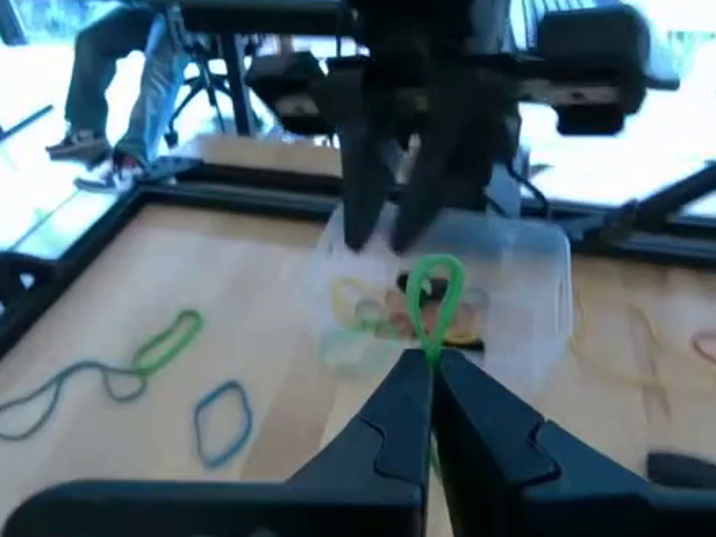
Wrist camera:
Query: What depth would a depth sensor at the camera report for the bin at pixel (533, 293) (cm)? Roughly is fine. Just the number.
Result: 49
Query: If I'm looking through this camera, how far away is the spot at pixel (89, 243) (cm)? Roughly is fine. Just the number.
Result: 54
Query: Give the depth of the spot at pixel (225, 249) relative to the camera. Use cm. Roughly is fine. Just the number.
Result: 56
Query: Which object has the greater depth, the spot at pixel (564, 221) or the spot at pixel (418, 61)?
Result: spot at pixel (564, 221)
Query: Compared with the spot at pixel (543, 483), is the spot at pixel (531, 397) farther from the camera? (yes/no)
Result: Yes
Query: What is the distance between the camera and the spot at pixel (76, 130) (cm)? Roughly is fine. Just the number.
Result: 254
